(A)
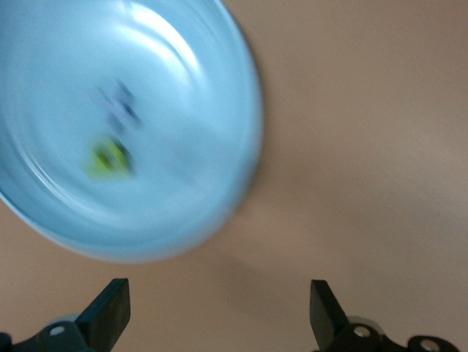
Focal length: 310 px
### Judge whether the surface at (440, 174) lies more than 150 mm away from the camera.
Yes

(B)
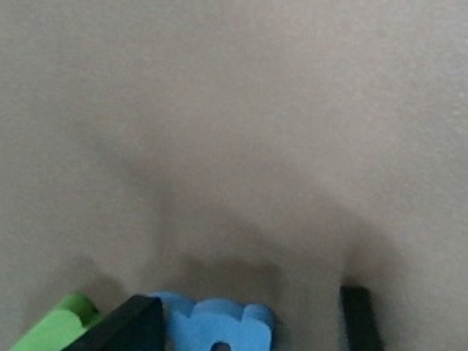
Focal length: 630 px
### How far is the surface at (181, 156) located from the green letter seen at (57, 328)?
48 mm

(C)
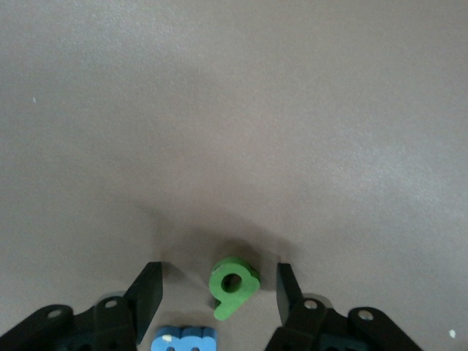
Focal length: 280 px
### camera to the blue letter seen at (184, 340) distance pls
155 mm

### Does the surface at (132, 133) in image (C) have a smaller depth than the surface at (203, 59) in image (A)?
Yes

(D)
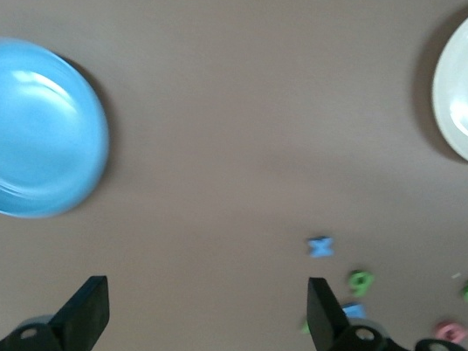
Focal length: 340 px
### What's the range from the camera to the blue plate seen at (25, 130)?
402 mm

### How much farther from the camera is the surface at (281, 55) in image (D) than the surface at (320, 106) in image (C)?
259 mm

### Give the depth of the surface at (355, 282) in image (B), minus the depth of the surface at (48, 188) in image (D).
-258 mm

